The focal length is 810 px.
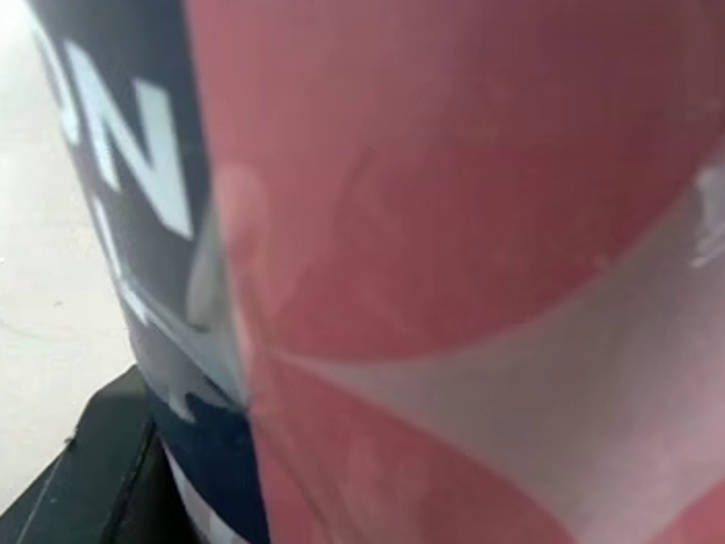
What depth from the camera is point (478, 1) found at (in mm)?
38

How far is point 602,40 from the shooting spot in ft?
0.126

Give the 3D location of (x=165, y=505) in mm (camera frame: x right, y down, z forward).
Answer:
(-17, 20, 69)

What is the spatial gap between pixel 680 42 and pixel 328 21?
17 millimetres

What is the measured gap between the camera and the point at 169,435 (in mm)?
63

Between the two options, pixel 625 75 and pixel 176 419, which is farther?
pixel 176 419

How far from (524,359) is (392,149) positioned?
16mm

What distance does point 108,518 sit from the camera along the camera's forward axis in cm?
6.3

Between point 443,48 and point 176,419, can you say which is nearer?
point 443,48

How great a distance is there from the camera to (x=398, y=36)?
0.130 feet

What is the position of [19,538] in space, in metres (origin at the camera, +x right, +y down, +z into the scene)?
(-0.027, 0.021, 0.063)

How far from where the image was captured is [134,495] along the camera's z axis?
6.5cm

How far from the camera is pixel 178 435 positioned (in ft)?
0.200

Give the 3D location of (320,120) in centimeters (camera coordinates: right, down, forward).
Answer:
(-0.2, -0.8, 4.3)

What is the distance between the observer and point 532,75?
0.039 m

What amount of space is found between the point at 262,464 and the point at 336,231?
19mm

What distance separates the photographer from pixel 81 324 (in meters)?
0.138
